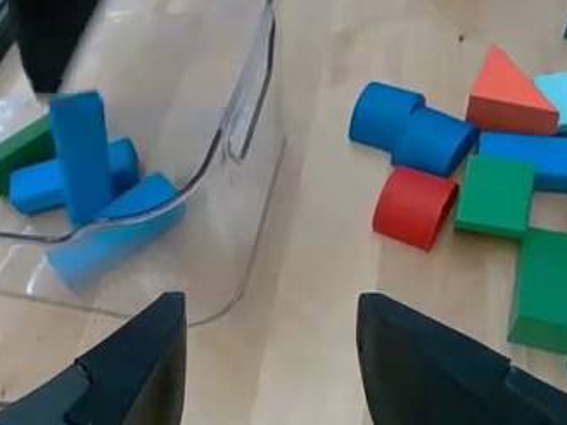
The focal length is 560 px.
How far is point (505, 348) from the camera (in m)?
0.232
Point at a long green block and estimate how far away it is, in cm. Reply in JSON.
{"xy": [559, 299], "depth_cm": 22.0}
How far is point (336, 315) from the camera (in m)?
0.257
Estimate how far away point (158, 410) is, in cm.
7.9
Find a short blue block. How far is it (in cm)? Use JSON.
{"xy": [386, 104], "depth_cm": 29.5}
